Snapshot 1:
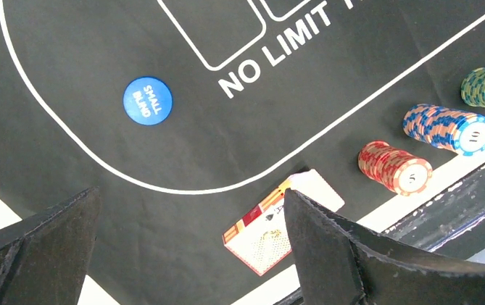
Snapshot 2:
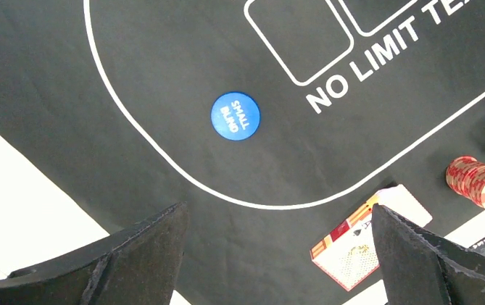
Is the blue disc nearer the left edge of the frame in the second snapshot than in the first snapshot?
no
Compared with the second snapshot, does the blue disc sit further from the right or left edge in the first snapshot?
right
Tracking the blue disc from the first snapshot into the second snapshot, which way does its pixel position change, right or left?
right
